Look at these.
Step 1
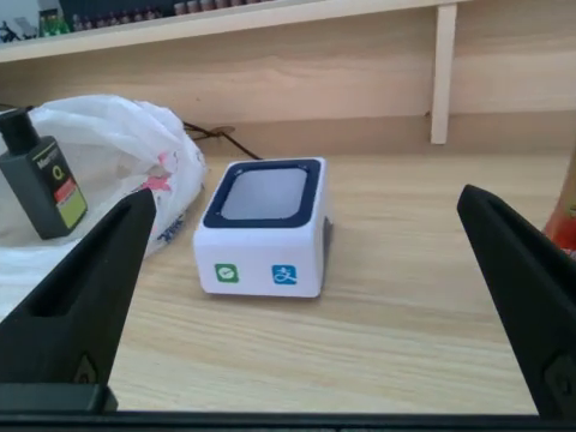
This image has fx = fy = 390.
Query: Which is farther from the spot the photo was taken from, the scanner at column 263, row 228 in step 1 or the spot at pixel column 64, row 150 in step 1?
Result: The spot at pixel column 64, row 150 in step 1.
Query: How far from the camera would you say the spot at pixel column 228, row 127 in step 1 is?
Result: Close to 654 millimetres.
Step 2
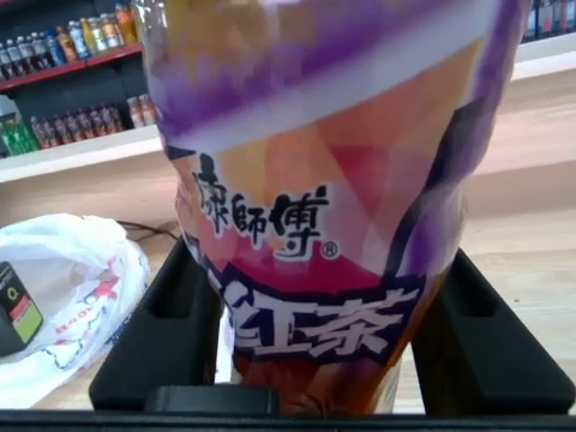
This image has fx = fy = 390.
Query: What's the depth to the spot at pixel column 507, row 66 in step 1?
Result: Somewhere near 494 millimetres.
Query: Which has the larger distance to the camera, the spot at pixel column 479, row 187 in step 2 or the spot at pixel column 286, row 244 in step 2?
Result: The spot at pixel column 479, row 187 in step 2 lies farther out.
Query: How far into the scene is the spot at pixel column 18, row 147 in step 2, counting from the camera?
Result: Maybe 2192 millimetres.
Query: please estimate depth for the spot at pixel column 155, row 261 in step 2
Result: I'd say 608 millimetres.
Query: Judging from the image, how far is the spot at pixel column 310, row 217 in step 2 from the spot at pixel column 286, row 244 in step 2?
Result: It comes to 6 millimetres.
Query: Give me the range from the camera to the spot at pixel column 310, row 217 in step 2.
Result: Approximately 62 millimetres.
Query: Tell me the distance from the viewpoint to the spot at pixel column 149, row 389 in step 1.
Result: Around 257 millimetres.
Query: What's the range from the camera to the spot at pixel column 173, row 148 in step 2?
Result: Looks like 65 millimetres.
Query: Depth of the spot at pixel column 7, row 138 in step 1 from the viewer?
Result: 389 millimetres, roughly.
